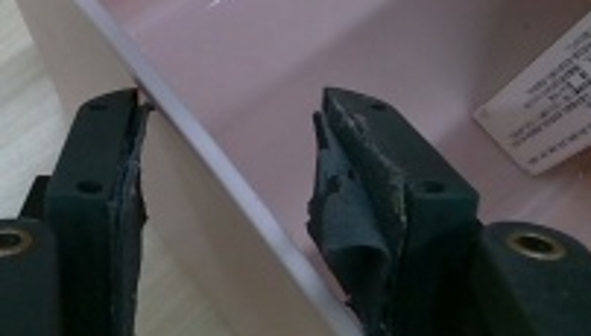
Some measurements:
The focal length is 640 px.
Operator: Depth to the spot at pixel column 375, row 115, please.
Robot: 94mm.
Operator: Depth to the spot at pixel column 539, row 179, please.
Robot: 238mm.
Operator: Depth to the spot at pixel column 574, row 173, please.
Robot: 241mm.
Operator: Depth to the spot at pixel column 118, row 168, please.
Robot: 75mm.
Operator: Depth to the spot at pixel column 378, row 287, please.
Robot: 80mm.
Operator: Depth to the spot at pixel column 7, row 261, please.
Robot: 63mm.
